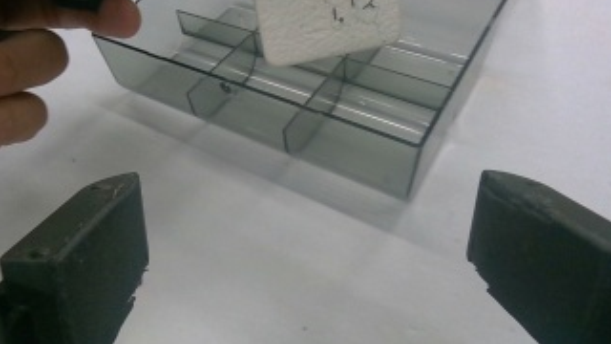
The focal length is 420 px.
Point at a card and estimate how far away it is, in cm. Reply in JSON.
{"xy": [327, 10], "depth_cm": 15.0}
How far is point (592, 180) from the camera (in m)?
0.191
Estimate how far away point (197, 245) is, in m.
0.187
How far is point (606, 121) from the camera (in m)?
0.211
